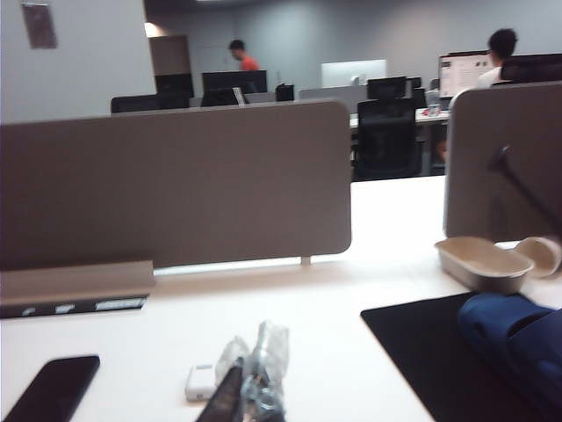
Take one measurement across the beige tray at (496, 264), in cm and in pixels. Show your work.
True size ~ 15.7 cm
Edge pixels: (438, 248), (522, 281)
Size in pixels = sqrt((522 - 438)**2 + (281 - 248)**2) = 90 px
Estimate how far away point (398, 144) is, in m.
3.170
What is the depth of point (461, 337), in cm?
59.8
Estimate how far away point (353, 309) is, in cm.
69.6
